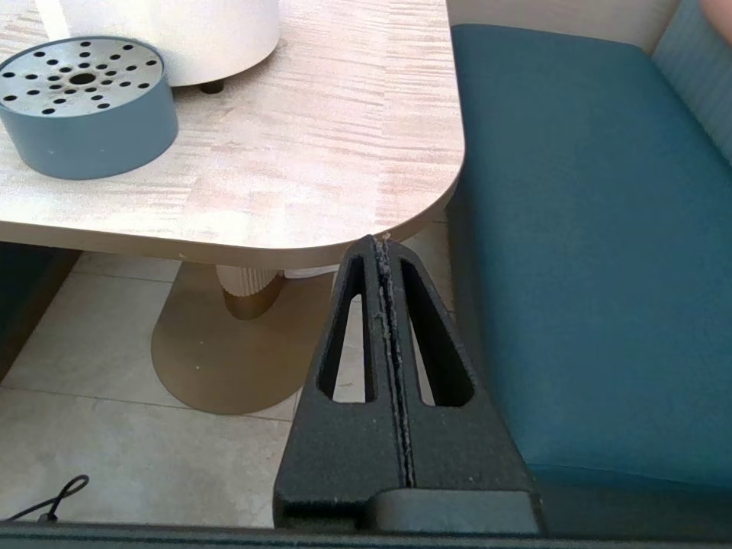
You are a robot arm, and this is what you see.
(1) what is distance of the drip tray seen at (86,106) to the camera
In centimetres, please. Leave out the unit.
Solution: 31.8
(2) Which of the spot at pixel (104,268) and the spot at pixel (0,85) is the camera farther from?
Solution: spot at pixel (104,268)
(3) Depth estimate for the spot at pixel (40,238), please. In centimetres, please. Leave out the unit.
Solution: 31.4
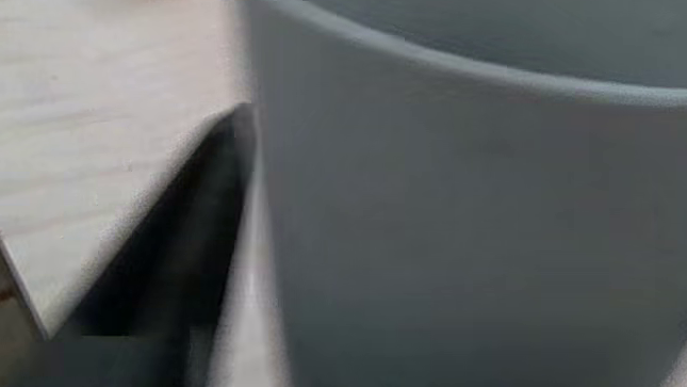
(4) what is distance of the spot at pixel (584,31) to the camera
In centimetres, please. Leave out the unit.
Solution: 11.9
(5) Which of the spot at pixel (34,210) and the spot at pixel (631,39) is the camera farther from?
Solution: spot at pixel (34,210)
(6) Depth estimate for the spot at pixel (38,109), please. In centimetres, please. Leave out the unit.
Solution: 27.3
